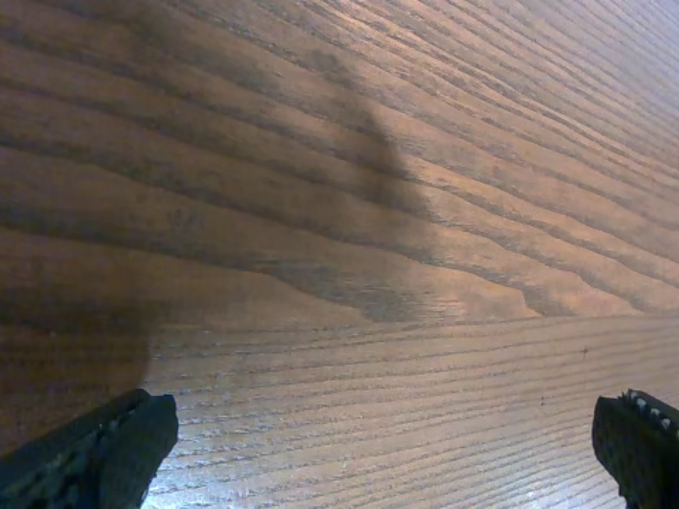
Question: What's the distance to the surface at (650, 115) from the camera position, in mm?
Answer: approximately 250 millimeters

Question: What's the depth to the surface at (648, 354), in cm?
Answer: approximately 24.2 centimeters

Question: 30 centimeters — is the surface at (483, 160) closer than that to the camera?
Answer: yes

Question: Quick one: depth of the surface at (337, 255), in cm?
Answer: approximately 14.0 centimeters

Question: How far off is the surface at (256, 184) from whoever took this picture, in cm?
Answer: approximately 12.8 centimeters

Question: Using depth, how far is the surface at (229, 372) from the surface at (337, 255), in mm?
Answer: approximately 45 millimeters

